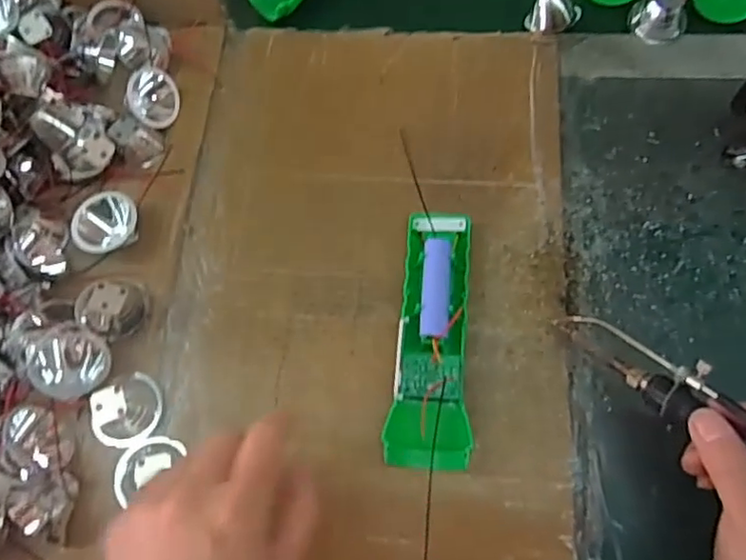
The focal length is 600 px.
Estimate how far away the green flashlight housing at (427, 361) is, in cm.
38.0
